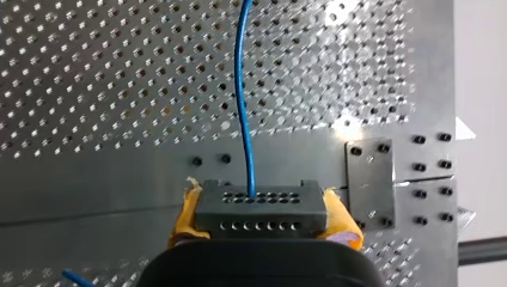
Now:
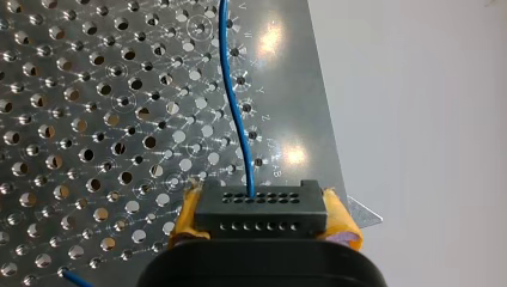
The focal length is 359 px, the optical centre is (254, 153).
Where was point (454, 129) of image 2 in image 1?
out of view
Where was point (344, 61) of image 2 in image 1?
[468, 18]
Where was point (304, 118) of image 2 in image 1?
[435, 55]
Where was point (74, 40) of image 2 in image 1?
out of view
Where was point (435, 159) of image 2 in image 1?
out of view
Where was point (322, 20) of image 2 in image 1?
out of view
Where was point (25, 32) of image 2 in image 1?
out of view
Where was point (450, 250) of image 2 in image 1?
out of view
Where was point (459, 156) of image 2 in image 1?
out of view
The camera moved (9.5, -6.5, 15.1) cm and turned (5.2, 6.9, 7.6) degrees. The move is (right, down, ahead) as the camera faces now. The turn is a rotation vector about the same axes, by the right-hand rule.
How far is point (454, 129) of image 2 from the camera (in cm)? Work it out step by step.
In image 1: out of view, so can't triangulate
Depth by eye ~ 30.8 cm
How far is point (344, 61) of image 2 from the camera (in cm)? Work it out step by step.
In image 1: (468, 18)
Lens distortion: small
With the camera's turn undone = (468, 18) rotated by (-5.2, -6.9, -7.6) degrees = (392, 39)
Shift in x = 392 - 344 = 48 px
Pixels from centre = 392 - 254 = 138 px
Depth = (focal length * move right - pixels from centre * move ahead) / shift = (359 * 9.5 - 138 * 15.1) / 48 = (3410.5 - 2083.8) / 48 = 1326.7 / 48 = 27.6 cm
